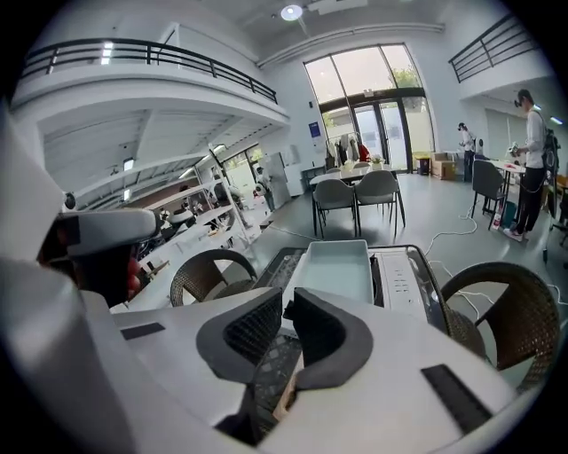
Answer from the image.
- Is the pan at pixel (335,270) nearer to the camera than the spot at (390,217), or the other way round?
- The pan at pixel (335,270).
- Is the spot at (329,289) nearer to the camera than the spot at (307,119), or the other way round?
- The spot at (329,289).
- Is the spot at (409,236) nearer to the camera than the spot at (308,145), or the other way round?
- The spot at (409,236).
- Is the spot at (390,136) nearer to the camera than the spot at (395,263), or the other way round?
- The spot at (395,263).
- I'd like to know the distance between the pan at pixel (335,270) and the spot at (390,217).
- 1.90 m.
